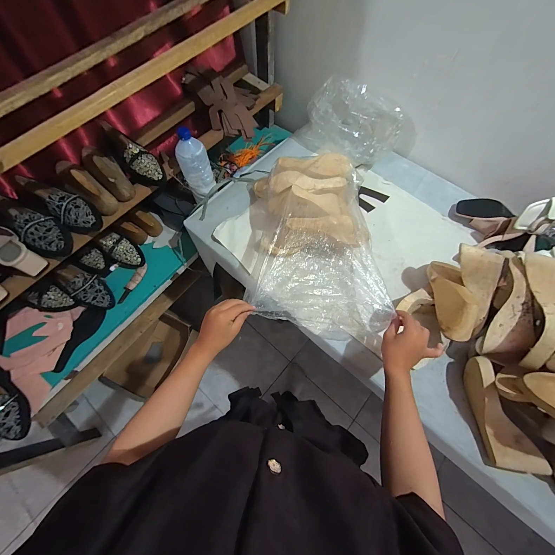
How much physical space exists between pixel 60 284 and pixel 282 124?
104.0cm

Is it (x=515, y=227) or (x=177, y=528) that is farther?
(x=515, y=227)

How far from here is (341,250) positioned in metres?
0.552

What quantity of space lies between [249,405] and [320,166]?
0.598 metres

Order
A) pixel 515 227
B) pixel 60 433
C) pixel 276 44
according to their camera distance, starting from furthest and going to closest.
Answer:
pixel 60 433 > pixel 276 44 > pixel 515 227

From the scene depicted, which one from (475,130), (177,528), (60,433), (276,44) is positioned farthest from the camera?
(60,433)

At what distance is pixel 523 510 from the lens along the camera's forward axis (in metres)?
0.488

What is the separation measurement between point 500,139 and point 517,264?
0.426 metres

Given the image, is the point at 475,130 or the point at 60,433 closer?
the point at 475,130

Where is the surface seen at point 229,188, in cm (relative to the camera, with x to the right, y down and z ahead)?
(-15.2, -28.5, 78.8)

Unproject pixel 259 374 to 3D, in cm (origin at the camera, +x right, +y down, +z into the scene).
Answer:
(-9.8, 52.0, 132.0)

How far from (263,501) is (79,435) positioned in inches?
48.28

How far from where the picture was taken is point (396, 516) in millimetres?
232

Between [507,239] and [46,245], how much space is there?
1160 mm

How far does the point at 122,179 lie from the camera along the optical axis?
26.05 inches

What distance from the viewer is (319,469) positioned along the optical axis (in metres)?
0.252

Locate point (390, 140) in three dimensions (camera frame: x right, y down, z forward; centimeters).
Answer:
(33.7, -40.9, 73.8)

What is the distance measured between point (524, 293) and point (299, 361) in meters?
1.005

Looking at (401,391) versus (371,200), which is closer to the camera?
(401,391)

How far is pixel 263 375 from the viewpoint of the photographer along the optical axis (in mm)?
1319

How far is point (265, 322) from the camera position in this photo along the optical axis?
139.4 cm

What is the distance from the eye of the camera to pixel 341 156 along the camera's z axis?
0.694 meters

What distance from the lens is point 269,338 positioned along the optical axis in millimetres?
1378
